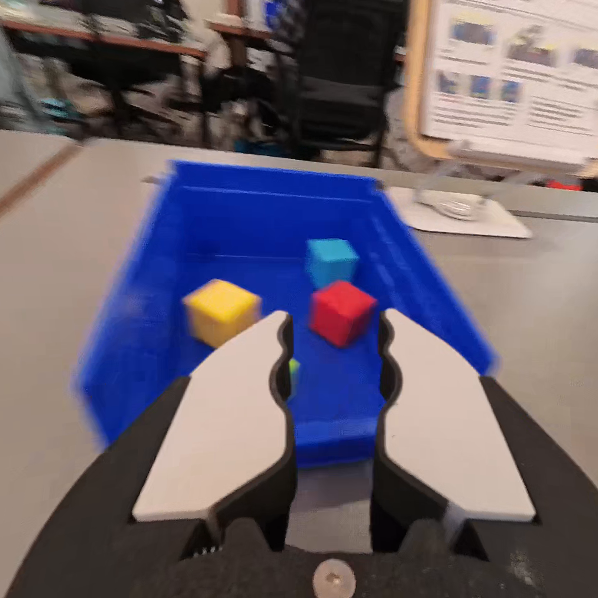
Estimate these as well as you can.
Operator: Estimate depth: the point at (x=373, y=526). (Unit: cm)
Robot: Approximately 20.2 cm
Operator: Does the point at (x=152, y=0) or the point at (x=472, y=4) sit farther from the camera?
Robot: The point at (x=152, y=0)
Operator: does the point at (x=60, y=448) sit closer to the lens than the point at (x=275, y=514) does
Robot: No
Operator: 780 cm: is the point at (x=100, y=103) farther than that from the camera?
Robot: No
